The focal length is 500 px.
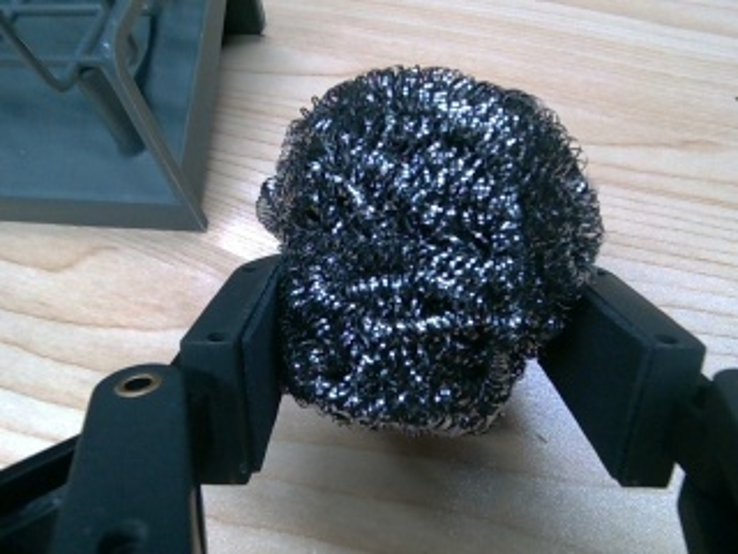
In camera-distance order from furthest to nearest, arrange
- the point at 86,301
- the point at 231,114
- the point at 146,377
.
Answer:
1. the point at 231,114
2. the point at 86,301
3. the point at 146,377

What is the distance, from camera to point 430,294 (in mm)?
72

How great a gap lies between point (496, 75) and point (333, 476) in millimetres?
140

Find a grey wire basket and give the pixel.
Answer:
[63, 128]

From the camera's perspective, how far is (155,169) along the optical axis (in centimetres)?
14.2

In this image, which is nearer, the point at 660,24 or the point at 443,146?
the point at 443,146

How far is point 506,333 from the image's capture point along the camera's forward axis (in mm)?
72

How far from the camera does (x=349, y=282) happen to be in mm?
75

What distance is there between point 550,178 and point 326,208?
33mm

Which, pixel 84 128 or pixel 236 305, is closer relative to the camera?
pixel 236 305

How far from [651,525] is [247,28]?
0.201 meters

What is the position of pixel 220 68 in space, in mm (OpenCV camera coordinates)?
(-55, -77, 186)

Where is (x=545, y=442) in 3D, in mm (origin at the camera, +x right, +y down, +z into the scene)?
(41, 38, 116)

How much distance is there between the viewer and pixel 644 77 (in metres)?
0.167

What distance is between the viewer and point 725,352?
122 millimetres

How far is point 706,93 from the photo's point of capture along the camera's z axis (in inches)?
6.37

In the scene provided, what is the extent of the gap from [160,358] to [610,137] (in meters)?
0.148

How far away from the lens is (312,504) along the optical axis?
0.113 meters
